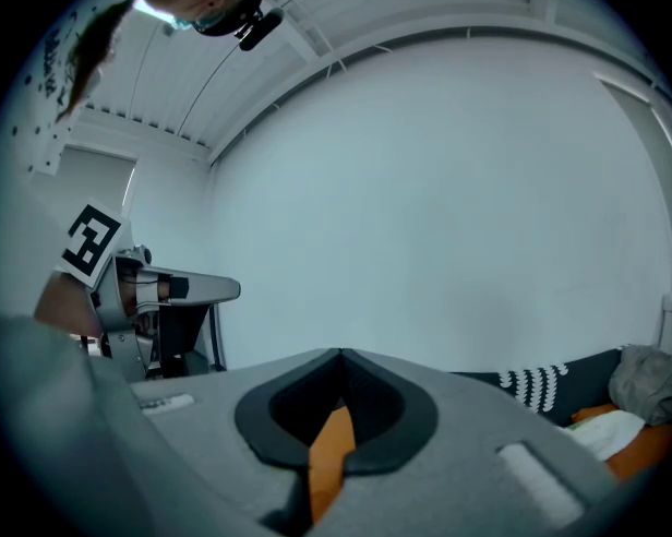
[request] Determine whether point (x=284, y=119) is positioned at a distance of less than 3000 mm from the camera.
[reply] yep
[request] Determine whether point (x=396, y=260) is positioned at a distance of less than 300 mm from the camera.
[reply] nope
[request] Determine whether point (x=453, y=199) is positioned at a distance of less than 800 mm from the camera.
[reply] yep
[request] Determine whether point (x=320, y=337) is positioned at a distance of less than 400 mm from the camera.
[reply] nope
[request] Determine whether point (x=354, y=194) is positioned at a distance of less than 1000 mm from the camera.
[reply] yep
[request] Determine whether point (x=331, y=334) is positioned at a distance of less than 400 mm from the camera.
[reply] nope
